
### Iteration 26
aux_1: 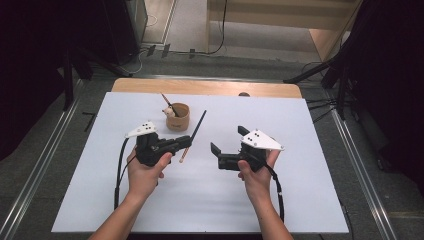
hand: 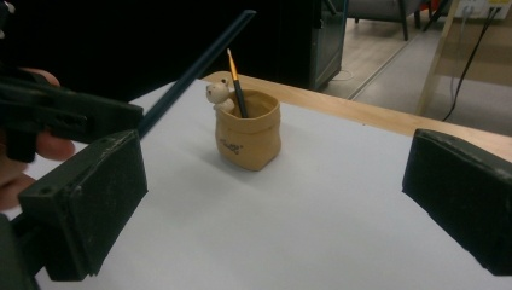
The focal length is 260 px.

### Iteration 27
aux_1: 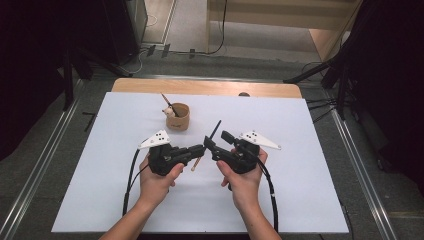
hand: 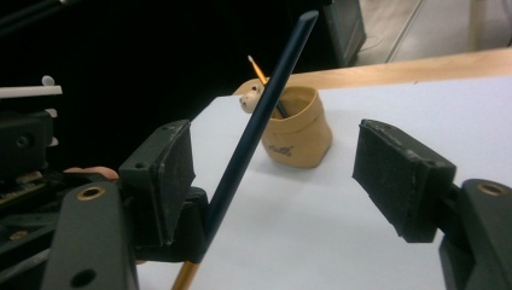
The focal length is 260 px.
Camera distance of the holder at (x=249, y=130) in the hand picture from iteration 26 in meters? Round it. Maybe 0.29 metres.
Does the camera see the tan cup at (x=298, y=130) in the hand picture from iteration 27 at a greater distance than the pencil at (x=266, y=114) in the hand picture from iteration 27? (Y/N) Y
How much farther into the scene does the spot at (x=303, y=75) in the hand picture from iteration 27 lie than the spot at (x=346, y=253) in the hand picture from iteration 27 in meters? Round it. The gap is 0.33 metres.
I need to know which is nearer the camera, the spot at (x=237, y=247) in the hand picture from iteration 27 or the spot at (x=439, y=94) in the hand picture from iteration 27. It's the spot at (x=237, y=247) in the hand picture from iteration 27.
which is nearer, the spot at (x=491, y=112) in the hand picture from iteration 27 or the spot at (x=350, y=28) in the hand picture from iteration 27 I'd say the spot at (x=491, y=112) in the hand picture from iteration 27.
